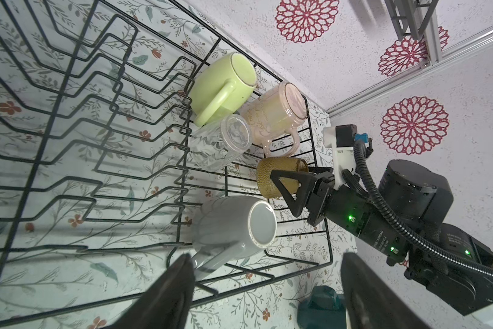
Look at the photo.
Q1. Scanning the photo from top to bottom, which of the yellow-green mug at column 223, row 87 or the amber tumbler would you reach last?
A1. the amber tumbler

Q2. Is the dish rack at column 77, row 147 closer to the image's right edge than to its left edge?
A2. no

